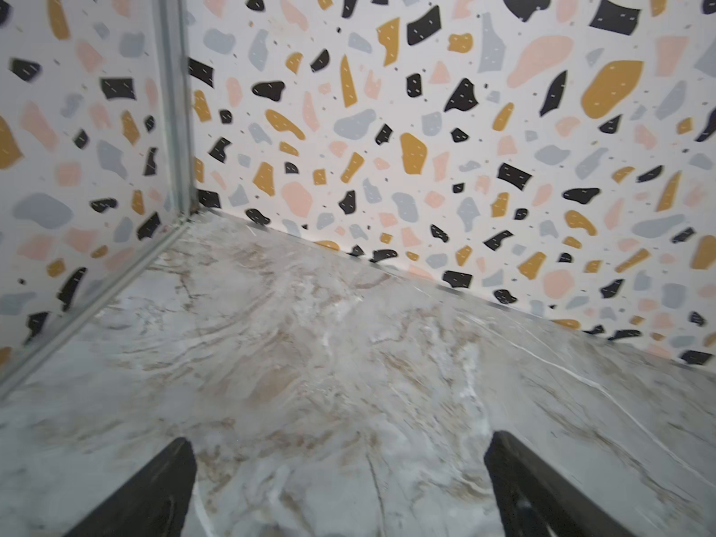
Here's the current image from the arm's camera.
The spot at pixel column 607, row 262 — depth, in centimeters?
55.1

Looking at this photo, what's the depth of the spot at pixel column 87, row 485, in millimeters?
218

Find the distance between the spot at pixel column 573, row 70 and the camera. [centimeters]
41.2

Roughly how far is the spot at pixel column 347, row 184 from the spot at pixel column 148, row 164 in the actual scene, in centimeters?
31.1

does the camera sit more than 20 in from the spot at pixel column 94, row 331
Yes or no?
No

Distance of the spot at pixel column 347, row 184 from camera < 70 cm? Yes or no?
Yes

